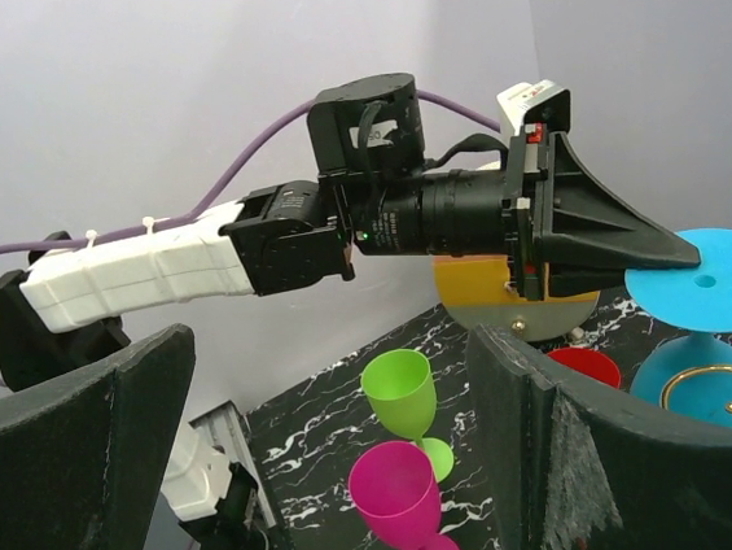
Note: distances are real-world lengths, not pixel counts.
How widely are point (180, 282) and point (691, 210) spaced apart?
0.762 m

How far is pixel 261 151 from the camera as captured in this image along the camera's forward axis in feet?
2.487

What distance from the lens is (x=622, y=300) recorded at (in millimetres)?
827

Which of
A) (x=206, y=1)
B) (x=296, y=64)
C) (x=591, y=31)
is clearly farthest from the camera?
(x=591, y=31)

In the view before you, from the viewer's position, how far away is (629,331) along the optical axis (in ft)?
2.519

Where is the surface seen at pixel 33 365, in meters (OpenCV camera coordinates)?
(-0.263, 0.071, 0.394)

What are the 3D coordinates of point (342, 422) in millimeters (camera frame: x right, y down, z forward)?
(-36, 227, 786)

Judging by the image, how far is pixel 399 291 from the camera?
0.963 meters

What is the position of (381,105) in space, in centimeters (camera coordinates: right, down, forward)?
(0.9, -10.0, 30.1)

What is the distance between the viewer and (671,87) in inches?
28.25

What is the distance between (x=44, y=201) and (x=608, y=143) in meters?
0.865

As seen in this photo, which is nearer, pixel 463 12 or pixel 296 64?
pixel 296 64

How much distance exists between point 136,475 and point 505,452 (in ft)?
0.264

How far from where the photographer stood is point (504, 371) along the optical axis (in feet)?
0.377

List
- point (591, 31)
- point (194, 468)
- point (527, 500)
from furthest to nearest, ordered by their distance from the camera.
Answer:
point (591, 31) → point (194, 468) → point (527, 500)

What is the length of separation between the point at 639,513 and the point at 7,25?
760 millimetres

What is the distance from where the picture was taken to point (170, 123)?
69.3 cm

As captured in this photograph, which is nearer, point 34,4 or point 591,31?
point 34,4

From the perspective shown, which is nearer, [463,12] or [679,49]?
[679,49]

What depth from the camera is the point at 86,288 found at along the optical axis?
0.377 meters

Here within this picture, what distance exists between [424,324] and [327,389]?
21.0 centimetres

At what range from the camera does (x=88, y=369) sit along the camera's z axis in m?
0.103

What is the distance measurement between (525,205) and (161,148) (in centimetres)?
57.8
